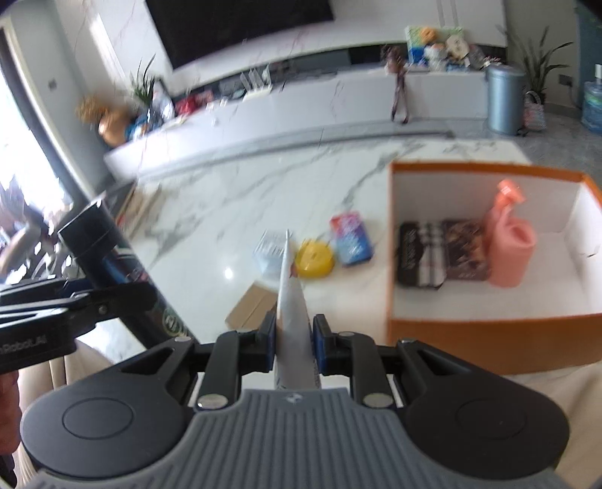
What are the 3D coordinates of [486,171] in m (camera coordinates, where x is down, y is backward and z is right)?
(-0.103, -0.286, 0.240)

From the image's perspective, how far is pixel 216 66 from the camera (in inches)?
66.60

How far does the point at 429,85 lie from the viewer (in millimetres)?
1344

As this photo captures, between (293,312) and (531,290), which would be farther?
(531,290)

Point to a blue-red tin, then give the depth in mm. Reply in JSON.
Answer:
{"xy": [352, 239], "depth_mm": 381}

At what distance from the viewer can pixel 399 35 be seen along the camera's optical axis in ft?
4.367

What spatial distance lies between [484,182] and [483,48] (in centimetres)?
187.9

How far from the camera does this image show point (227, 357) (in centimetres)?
7.5

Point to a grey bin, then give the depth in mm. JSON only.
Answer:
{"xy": [504, 100], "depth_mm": 1086}

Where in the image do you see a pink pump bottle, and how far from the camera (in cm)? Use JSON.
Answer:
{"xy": [508, 248], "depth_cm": 25.5}

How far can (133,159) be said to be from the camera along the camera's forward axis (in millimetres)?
2130

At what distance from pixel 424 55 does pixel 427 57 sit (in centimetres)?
3.5

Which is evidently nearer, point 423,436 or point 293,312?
point 423,436

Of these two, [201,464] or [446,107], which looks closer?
[201,464]

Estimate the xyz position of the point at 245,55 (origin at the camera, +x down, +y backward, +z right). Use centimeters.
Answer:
(-139.1, -161.1, -35.5)

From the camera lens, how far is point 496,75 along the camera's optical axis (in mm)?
1024

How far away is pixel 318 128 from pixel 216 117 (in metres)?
0.720

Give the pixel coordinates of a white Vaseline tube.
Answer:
(292,297)

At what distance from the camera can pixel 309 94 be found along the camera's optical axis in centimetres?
156.2

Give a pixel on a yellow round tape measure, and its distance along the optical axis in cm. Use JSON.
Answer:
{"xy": [314, 260], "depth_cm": 36.6}

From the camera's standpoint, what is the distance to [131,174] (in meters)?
2.265

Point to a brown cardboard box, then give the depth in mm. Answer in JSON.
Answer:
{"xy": [250, 305], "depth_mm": 294}

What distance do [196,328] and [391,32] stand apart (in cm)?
196.0
